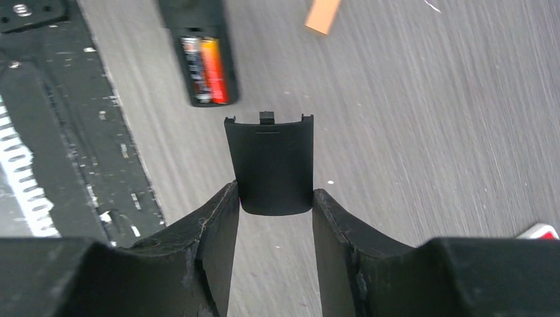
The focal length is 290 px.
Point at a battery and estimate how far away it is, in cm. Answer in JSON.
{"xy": [189, 41], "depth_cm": 17.0}
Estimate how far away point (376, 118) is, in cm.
33.6
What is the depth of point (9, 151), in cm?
28.8
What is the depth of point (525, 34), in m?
0.35
